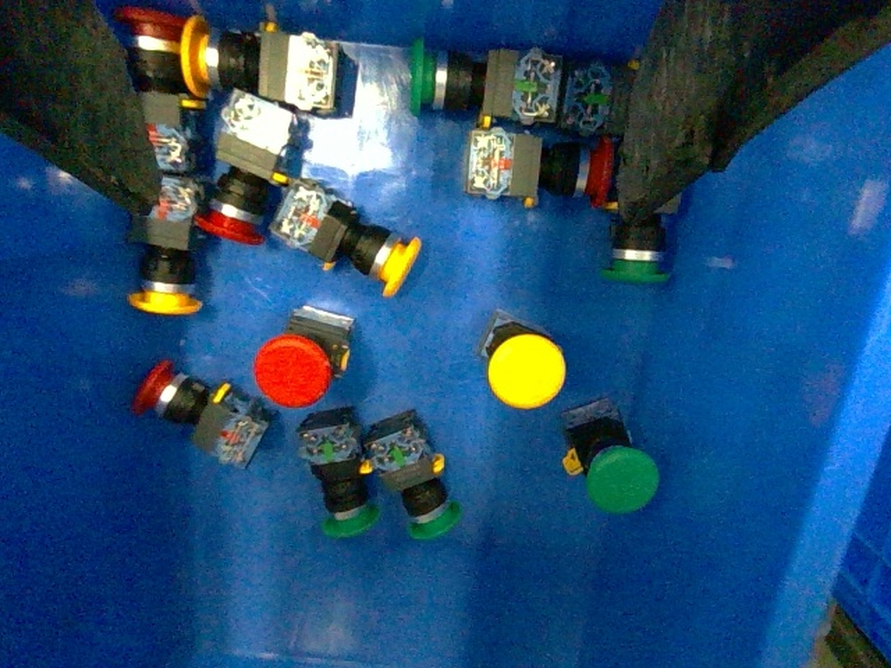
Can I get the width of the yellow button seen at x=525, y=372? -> 39 mm
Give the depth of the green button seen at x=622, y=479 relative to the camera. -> 285 mm
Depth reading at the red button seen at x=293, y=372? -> 275 mm
